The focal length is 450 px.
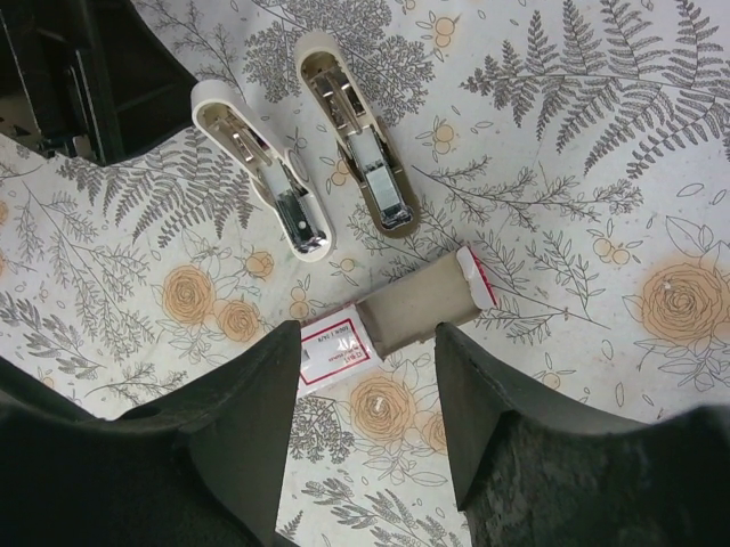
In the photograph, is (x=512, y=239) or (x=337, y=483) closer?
(x=512, y=239)

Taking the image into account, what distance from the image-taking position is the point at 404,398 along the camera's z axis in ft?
0.86

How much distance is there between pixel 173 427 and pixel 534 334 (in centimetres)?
21.6

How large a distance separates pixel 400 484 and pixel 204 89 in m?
0.24

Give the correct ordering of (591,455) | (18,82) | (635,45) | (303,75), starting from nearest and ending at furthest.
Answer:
(591,455), (18,82), (303,75), (635,45)

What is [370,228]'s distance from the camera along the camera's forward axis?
26.4 centimetres

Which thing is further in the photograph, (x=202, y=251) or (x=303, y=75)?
(x=202, y=251)

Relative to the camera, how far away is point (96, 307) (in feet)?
1.03

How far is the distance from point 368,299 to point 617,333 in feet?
0.45

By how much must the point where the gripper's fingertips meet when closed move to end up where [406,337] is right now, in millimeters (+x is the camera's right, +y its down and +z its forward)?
(22, 16, 110)

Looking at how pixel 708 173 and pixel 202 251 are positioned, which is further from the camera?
pixel 202 251

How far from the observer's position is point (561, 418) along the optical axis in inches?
2.79

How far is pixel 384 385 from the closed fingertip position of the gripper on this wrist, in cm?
12.5

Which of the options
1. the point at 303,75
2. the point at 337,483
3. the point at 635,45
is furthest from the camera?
the point at 337,483

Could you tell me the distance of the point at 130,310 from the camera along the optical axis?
0.31 m

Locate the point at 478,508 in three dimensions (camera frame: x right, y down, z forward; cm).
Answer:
(2.3, 4.8, 9.2)

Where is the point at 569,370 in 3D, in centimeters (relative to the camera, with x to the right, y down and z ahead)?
(10.9, 5.0, 24.0)

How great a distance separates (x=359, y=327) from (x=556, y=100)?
161 millimetres

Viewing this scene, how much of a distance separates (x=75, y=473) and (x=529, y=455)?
2.14 inches

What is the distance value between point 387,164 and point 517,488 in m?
0.20

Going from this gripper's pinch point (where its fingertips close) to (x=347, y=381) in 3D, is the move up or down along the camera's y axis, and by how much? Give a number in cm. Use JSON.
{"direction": "down", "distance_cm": 4.4}

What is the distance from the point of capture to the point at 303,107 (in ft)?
0.89

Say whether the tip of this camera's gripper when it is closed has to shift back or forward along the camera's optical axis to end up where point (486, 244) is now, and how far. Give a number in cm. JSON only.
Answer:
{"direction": "forward", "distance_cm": 9.9}

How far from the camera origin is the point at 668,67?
223 millimetres

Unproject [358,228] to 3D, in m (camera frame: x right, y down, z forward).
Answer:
(-0.006, -0.030, 0.265)

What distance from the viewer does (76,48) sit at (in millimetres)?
170

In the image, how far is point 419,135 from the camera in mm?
255
